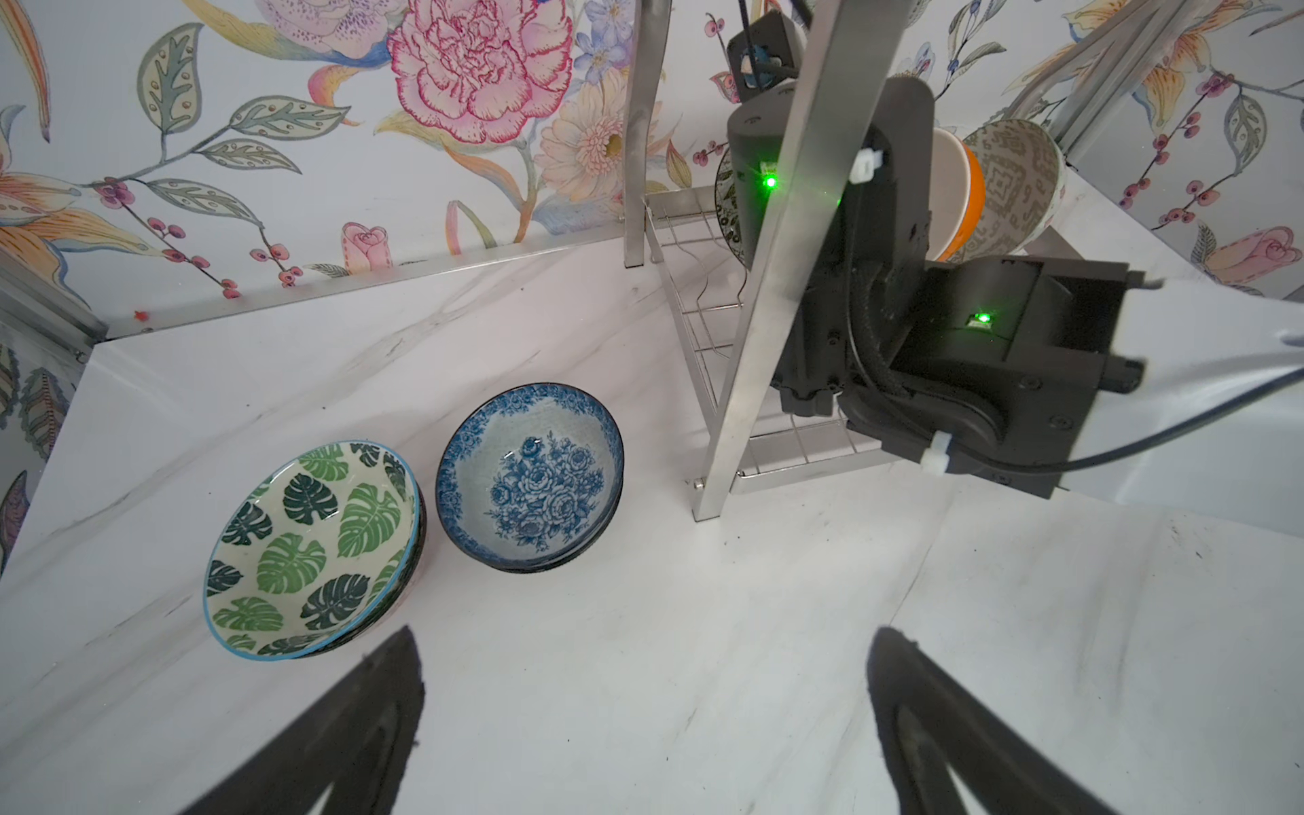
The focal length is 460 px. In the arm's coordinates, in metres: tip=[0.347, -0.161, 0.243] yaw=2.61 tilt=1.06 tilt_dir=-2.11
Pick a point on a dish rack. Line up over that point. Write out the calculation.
Dish rack: at (771, 282)
Where the gripper would land: (638, 701)
Error right in the image ≈ 0.043 m
Error up in the image ≈ 0.108 m
Image right, in the arm's axes = (cos(yaw), sin(yaw)) = (cos(2.61), sin(2.61)) = (-0.862, 0.507)
Image up, in the arm's axes = (-sin(yaw), cos(yaw)) = (-0.507, -0.862)
Move = error right · image right + error up · image up = 0.043 · (-0.862, 0.507) + 0.108 · (-0.507, -0.862) = (-0.092, -0.071) m
Target = tip + move = (0.347, -0.161) + (-0.092, -0.071) = (0.255, -0.232) m
Distance to move = √((-0.092)² + (-0.071)²) = 0.116 m
Already lined up (within 0.02 m)? 0.116 ≥ 0.02, so no
